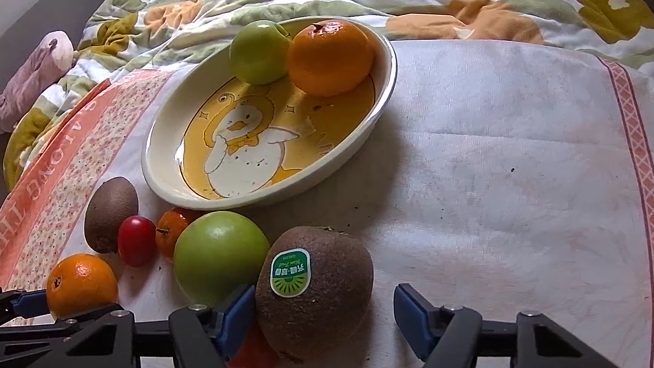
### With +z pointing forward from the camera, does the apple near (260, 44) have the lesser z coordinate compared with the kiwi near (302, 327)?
No.

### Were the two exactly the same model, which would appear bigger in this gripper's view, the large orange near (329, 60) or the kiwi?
The kiwi.

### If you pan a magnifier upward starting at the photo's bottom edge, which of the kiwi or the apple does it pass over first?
The kiwi.

